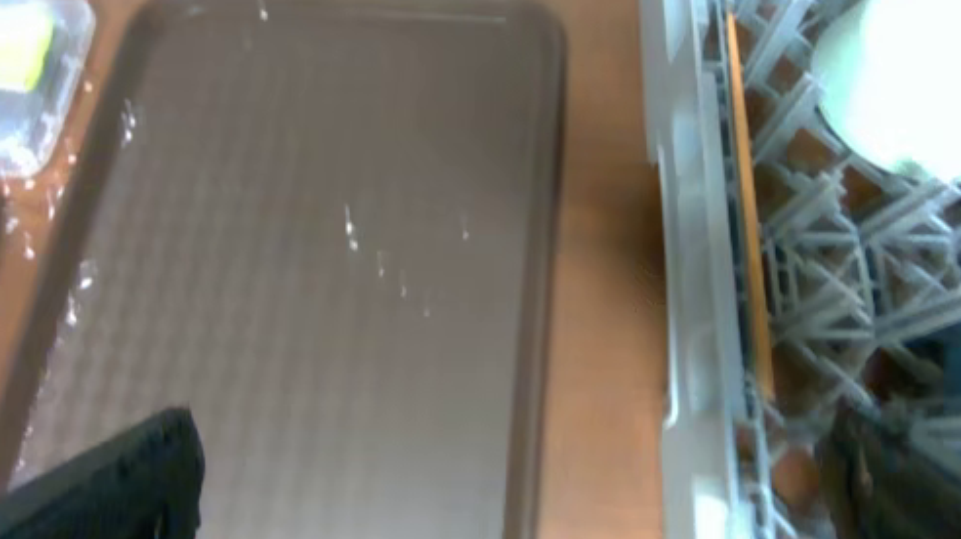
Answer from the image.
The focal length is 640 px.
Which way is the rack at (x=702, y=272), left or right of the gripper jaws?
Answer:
Right.
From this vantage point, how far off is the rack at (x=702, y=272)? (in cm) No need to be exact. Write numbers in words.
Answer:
Twenty-eight centimetres.
